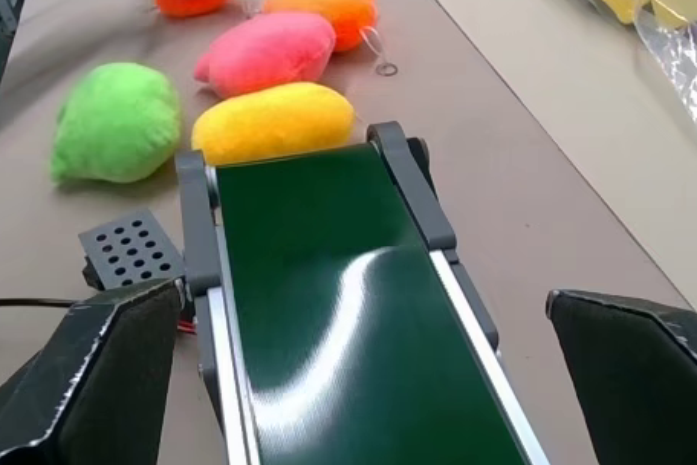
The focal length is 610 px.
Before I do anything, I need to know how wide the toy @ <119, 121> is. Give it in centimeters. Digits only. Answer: 7.5
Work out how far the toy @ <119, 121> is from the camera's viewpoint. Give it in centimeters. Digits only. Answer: 35.9
